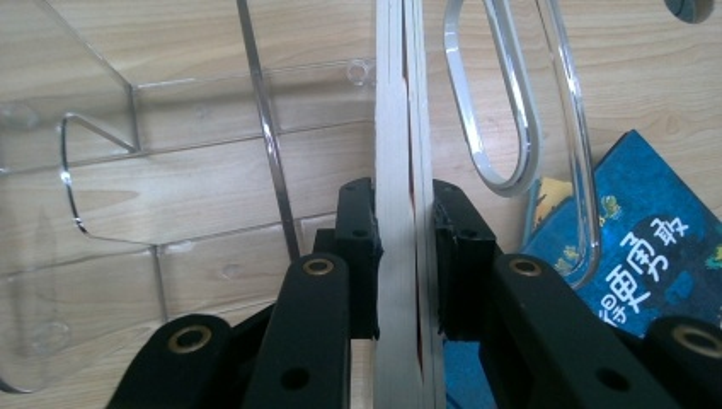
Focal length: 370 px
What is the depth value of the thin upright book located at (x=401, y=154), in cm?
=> 9.9
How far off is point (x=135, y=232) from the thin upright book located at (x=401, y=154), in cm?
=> 18.7
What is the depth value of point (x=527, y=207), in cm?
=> 25.5
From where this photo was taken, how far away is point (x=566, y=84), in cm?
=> 10.3
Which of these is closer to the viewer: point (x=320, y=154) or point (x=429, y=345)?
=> point (x=429, y=345)
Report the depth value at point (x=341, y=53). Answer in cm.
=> 24.7
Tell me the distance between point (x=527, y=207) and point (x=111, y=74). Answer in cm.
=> 28.1
